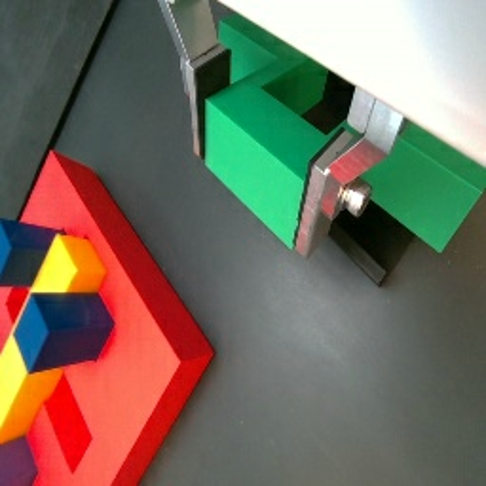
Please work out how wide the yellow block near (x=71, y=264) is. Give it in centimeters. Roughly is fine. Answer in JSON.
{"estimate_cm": 5}
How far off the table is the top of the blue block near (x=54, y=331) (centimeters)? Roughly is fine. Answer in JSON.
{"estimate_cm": 11}
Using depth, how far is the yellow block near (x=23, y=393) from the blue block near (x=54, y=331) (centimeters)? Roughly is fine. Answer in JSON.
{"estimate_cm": 10}
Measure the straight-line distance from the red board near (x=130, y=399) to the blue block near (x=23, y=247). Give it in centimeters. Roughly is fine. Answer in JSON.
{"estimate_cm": 13}
